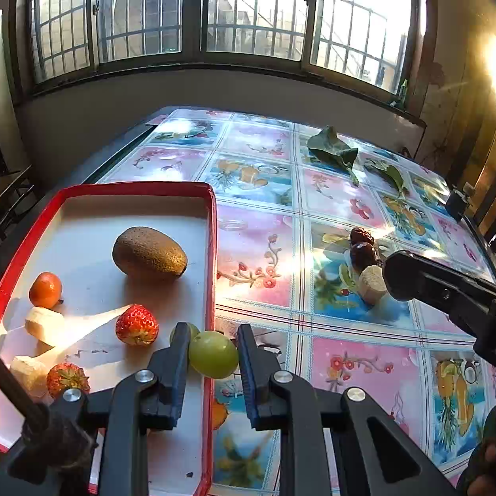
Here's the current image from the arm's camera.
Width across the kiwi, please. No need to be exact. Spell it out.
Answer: six centimetres
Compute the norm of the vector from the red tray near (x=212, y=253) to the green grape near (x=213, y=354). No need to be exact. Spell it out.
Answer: ten centimetres
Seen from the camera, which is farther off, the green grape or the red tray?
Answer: the red tray
